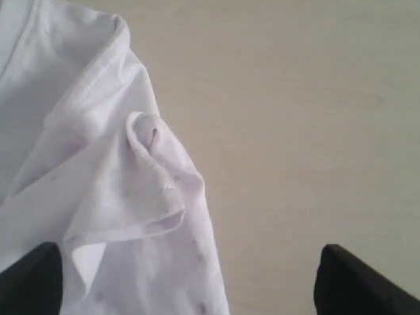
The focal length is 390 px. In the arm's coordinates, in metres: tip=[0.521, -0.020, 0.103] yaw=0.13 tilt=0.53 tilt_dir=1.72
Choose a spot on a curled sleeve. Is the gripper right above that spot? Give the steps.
Curled sleeve: pixel (144, 184)
Going straight down, the gripper lands at: (192, 258)
Offset right in the image ≈ -0.025 m
Offset up in the image ≈ 0.035 m
Image right, in the arm's axes = (cos(yaw), sin(yaw)) = (cos(0.13), sin(0.13)) = (0.992, 0.130)
Image up, in the arm's axes = (-sin(yaw), cos(yaw)) = (-0.130, 0.992)
Move = offset right × image right + offset up × image up = -0.025 × (0.992, 0.130) + 0.035 × (-0.130, 0.992) = (-0.029, 0.031) m
New position = tip + move = (0.521, -0.020) + (-0.029, 0.031) = (0.492, 0.011) m
Length of the move = √((-0.029)² + 0.031²) = 0.042 m
Lined up (within 0.02 m)? 0.042 ≥ 0.02, so no
